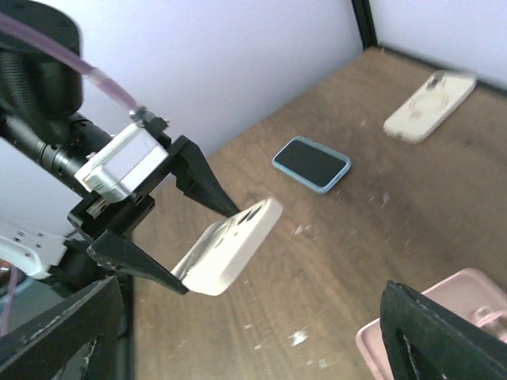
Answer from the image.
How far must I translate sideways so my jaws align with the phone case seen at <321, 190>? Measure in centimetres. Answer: Right by 10.8cm.
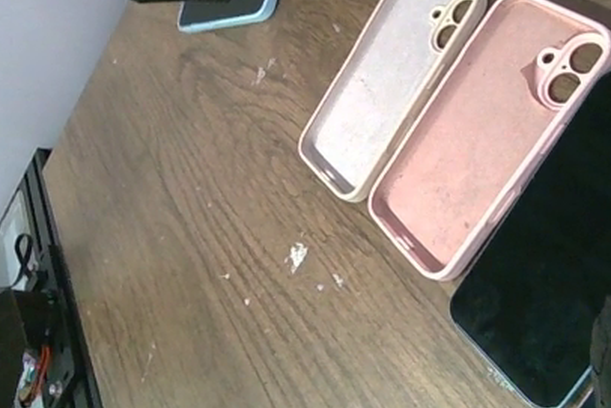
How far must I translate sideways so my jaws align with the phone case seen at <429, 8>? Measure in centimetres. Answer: Right by 7.0cm.
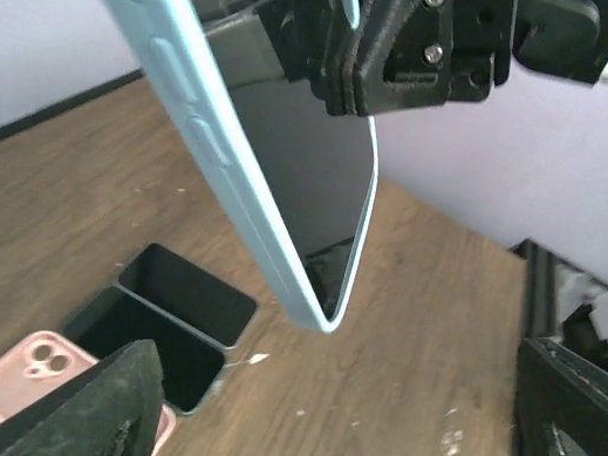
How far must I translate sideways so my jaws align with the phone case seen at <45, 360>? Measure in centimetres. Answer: Left by 25.6cm.
